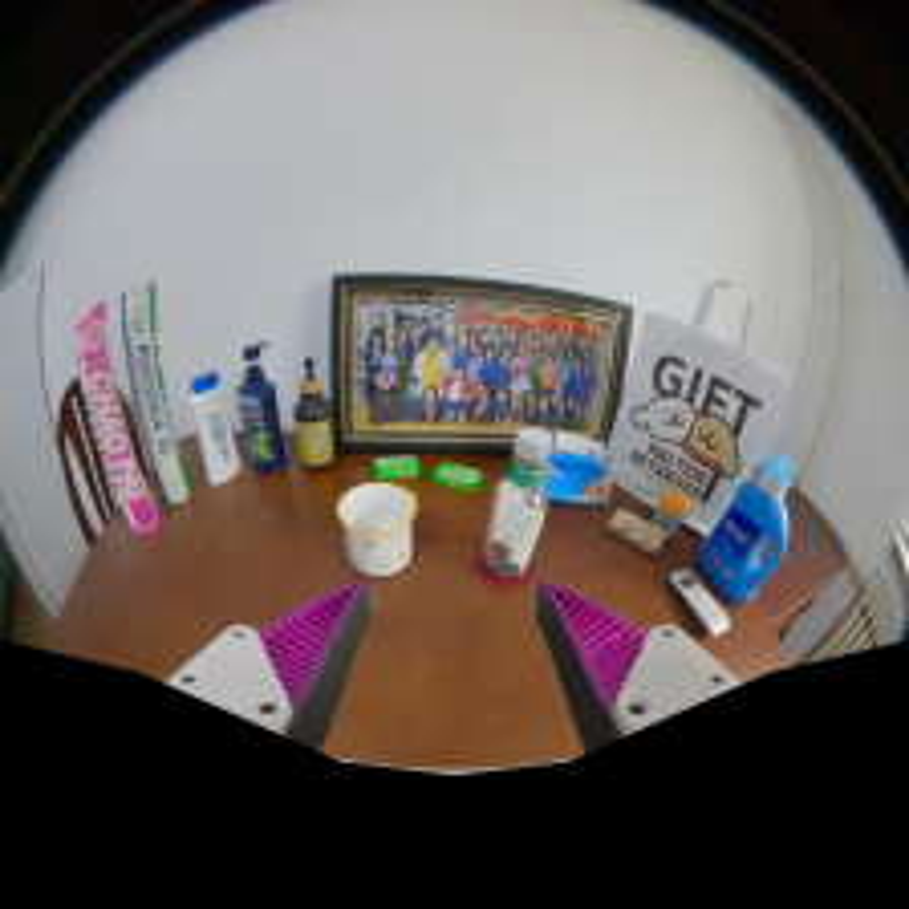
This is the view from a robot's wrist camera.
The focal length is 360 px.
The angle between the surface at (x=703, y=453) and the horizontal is 89 degrees.
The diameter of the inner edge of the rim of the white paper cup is 0.088m.
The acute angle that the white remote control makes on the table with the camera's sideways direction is 78 degrees.
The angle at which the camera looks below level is 31 degrees.
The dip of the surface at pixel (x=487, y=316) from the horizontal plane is 78 degrees.
